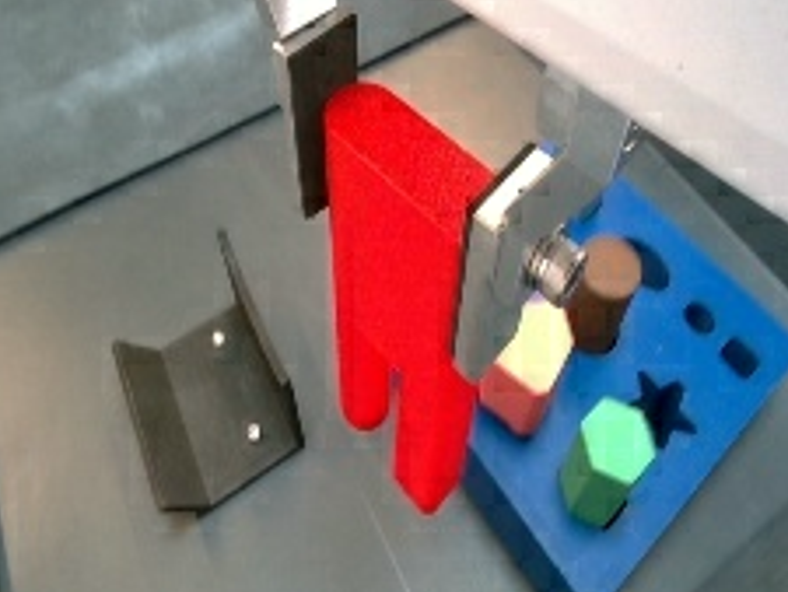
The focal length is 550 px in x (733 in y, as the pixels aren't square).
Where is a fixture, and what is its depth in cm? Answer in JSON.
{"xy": [204, 380], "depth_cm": 44.0}
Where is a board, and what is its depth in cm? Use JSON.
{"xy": [688, 443], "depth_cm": 35.9}
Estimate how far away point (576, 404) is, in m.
0.373
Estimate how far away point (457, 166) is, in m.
0.128
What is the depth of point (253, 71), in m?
0.567
